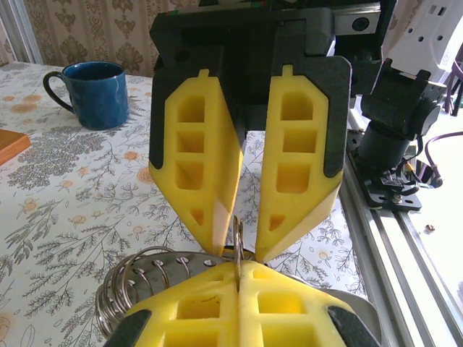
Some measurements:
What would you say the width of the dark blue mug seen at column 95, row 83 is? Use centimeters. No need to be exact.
12
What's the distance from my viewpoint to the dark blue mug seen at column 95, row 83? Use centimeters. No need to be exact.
40
